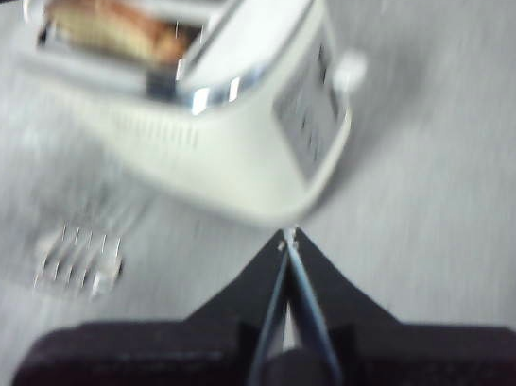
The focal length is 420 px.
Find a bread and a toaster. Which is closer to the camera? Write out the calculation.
Bread: at (94, 17), depth ≈ 30.1 cm
Toaster: at (236, 126), depth ≈ 27.1 cm
Compare the depths: 27.1 < 30.1
Answer: toaster
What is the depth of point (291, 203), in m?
0.361
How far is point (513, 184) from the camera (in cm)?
36.0
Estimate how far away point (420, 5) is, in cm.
50.6
